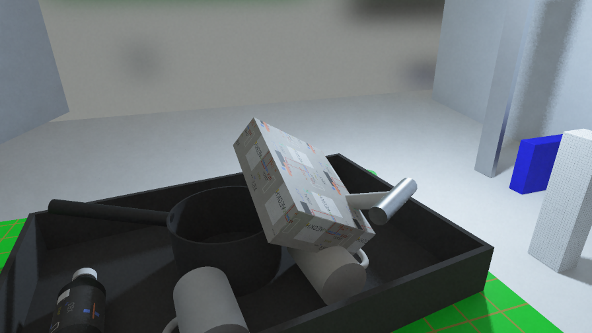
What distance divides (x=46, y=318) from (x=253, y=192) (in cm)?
32.1

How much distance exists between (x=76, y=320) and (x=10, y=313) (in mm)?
109

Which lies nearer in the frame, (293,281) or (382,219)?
(382,219)

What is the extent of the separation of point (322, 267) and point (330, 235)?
0.141ft

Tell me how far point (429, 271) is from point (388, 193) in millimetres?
113

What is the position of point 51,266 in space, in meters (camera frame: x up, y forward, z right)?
(-0.162, 0.559, -0.396)

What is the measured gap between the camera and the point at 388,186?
0.64m

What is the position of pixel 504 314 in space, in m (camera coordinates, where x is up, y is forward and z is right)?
(-0.196, 0.457, 0.276)

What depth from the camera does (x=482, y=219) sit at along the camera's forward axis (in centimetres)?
215.8

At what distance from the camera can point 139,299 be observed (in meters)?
0.49

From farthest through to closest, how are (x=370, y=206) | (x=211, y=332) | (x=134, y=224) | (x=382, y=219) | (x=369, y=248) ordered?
(x=134, y=224)
(x=369, y=248)
(x=370, y=206)
(x=382, y=219)
(x=211, y=332)

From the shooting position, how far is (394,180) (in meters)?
2.68

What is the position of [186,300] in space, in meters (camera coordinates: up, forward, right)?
(-0.154, 0.397, -0.126)

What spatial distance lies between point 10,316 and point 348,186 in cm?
60.1

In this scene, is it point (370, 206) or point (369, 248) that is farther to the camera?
point (369, 248)

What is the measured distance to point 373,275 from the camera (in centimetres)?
52.7

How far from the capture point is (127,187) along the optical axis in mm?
2660

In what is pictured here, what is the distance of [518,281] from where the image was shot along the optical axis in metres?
1.65

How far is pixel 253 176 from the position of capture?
0.49m

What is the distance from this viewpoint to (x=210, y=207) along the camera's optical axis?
0.60m

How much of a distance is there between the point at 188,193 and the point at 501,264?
5.651 ft

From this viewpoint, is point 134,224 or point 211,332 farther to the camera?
point 134,224

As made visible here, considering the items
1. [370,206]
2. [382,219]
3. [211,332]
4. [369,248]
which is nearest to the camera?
[211,332]
